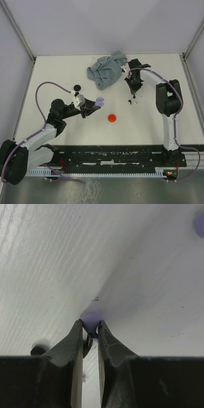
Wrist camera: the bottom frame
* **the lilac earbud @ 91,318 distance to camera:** 15 cm
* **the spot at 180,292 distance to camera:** 14 cm
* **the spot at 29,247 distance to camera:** 12 cm
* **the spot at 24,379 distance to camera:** 3 cm
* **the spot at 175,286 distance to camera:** 14 cm
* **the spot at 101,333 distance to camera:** 11 cm
